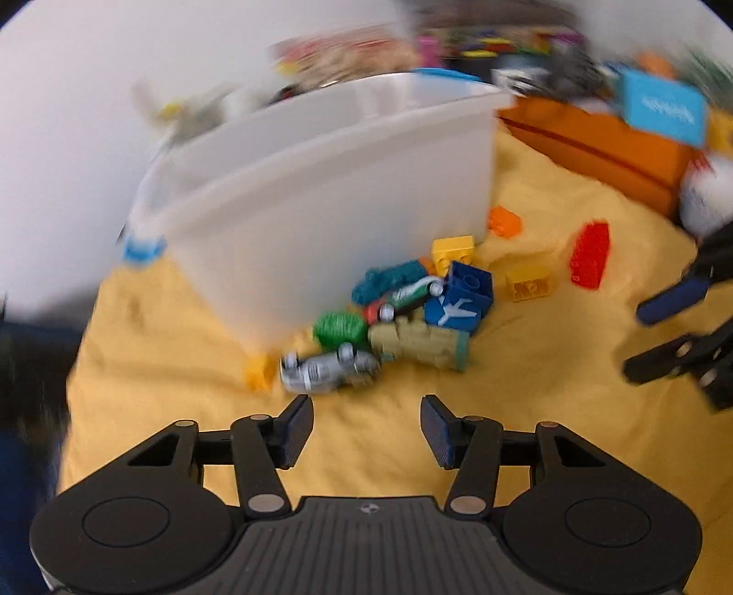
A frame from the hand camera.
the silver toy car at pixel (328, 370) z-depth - 198 mm
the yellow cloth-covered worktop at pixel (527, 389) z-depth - 179 mm
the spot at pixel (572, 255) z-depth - 217 mm
